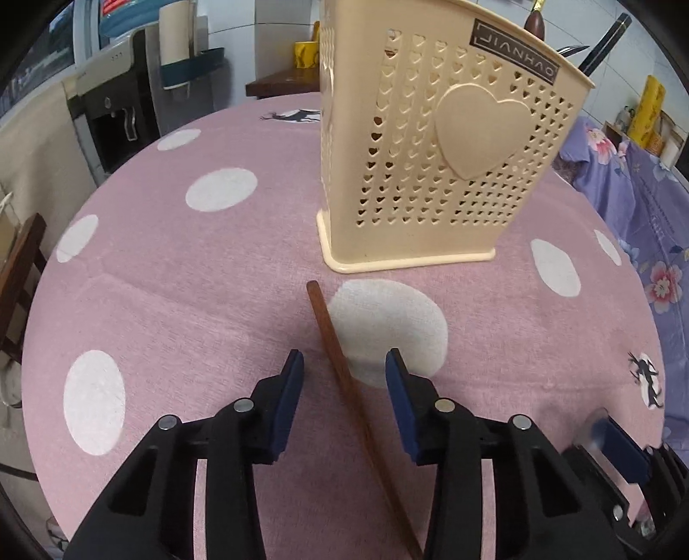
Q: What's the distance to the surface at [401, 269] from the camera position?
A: 16.6 centimeters
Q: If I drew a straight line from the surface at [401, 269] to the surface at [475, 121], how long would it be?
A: 10.2 centimeters
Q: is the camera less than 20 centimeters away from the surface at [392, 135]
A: Yes
